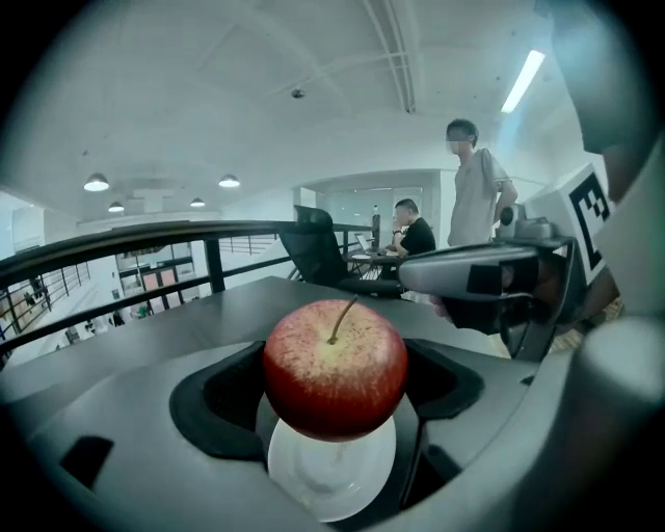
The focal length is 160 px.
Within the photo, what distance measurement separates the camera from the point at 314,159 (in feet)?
10.211

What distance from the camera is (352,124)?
2.540m

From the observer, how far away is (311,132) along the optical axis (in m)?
2.892

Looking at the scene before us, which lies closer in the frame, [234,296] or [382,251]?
[234,296]

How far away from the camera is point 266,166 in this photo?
11.815 ft

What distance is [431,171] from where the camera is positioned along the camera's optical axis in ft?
8.104

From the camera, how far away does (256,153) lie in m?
3.408

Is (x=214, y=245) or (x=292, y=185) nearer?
(x=214, y=245)

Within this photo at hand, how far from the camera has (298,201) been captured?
4134mm

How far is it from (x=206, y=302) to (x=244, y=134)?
407.8 cm

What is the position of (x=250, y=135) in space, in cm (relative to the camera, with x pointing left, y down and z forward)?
(186.8, -294.1, 272.0)

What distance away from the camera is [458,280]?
8.7 centimetres

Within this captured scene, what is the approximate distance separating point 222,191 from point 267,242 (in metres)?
2.501

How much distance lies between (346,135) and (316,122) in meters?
0.793

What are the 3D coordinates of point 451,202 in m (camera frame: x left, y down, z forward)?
(-2.115, -1.124, 2.310)

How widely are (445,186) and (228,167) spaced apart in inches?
212.86

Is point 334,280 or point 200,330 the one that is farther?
point 334,280

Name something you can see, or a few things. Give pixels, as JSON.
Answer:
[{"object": "apple", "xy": [335, 369]}, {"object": "plate", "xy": [333, 479]}]
